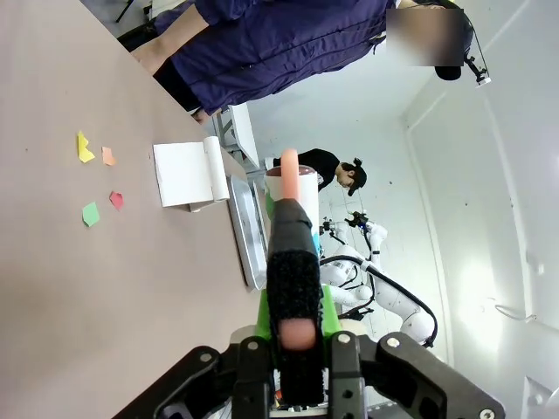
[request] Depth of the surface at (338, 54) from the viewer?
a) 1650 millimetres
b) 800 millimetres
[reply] b)
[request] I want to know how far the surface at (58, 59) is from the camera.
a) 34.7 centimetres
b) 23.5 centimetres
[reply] b)
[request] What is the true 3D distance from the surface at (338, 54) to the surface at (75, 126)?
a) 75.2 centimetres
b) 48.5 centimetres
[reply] a)
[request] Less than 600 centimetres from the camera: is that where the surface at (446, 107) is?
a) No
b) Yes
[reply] b)
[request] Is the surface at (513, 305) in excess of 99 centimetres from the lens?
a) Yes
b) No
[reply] a)
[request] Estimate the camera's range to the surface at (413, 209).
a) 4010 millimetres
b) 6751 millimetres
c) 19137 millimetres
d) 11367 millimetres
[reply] a)
